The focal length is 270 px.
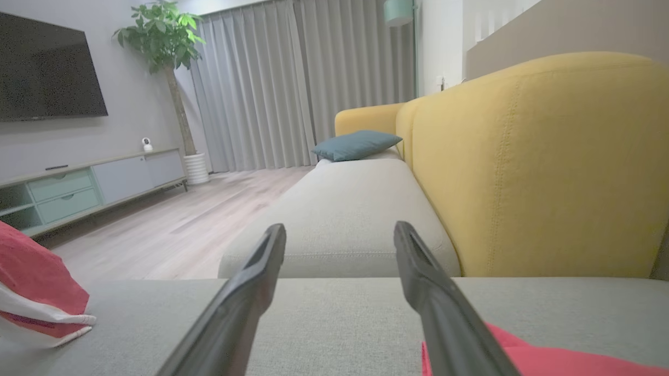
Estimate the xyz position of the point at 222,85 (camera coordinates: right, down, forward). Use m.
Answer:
(-1.525, -1.390, 3.790)

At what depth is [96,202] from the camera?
80.07 inches

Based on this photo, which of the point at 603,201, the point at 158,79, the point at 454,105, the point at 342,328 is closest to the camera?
the point at 342,328

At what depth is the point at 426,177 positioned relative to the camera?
40.23 inches

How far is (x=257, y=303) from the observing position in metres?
0.077

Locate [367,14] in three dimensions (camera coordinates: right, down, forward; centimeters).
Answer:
(39.0, -207.2, 336.7)

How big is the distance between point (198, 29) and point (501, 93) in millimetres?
4243

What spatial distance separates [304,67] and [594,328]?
3809 mm

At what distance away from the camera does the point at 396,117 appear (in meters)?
2.687

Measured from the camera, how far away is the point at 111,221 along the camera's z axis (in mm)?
2218

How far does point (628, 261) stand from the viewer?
0.423 m

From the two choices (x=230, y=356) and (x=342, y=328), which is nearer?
(x=230, y=356)

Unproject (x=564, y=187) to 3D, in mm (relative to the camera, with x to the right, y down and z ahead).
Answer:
(358, -1, 411)

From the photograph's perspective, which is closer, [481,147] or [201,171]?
[481,147]

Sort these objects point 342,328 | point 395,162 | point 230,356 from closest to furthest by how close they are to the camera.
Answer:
1. point 230,356
2. point 342,328
3. point 395,162

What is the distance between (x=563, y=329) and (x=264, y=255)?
34.0 centimetres

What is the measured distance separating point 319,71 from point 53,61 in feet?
8.369

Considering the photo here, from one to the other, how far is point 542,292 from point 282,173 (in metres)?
3.311

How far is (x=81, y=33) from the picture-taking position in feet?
7.456

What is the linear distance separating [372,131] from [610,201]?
1.545 metres

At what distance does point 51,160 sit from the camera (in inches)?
79.86

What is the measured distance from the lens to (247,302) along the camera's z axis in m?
0.073

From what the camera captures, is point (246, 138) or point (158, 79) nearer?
point (158, 79)
